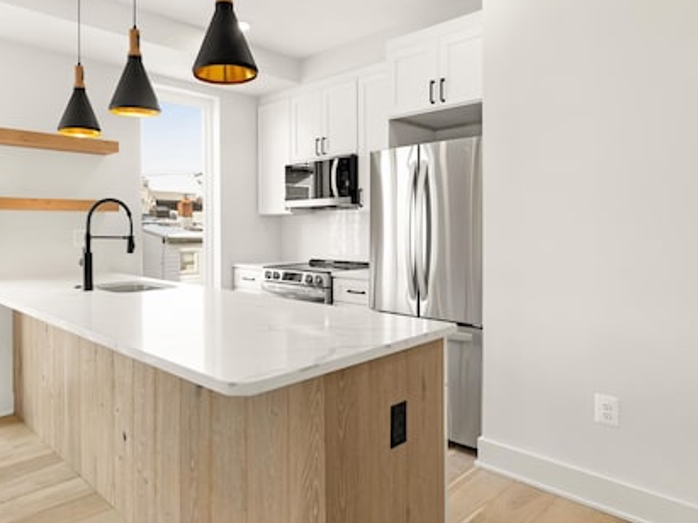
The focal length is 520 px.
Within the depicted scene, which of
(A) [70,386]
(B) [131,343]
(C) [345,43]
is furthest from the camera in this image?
(C) [345,43]

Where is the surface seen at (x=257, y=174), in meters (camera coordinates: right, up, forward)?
(-0.85, 0.80, 4.66)

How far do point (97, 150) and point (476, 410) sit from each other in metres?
2.87

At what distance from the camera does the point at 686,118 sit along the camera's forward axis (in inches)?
85.8

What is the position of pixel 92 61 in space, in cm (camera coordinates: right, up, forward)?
(-181, 141, 341)

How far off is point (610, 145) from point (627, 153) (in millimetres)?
76

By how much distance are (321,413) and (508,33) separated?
7.00 feet

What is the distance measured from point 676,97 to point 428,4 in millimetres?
1715

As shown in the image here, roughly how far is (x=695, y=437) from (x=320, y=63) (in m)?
3.40

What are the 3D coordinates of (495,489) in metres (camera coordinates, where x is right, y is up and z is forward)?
(0.65, -1.05, 2.58)

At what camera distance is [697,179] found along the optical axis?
217 cm

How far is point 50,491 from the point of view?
2.30m

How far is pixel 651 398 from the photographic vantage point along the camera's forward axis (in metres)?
2.33

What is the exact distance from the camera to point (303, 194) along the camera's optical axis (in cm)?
422

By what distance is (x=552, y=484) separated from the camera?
259cm

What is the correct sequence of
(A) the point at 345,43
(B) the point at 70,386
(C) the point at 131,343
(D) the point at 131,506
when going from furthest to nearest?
(A) the point at 345,43 → (B) the point at 70,386 → (D) the point at 131,506 → (C) the point at 131,343

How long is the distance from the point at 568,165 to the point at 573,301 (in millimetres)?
609

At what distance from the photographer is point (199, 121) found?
14.3 ft

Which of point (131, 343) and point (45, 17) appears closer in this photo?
point (131, 343)

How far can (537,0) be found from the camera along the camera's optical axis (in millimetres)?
2517

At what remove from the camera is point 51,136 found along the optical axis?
311 centimetres

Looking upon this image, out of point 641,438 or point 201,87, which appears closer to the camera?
point 641,438
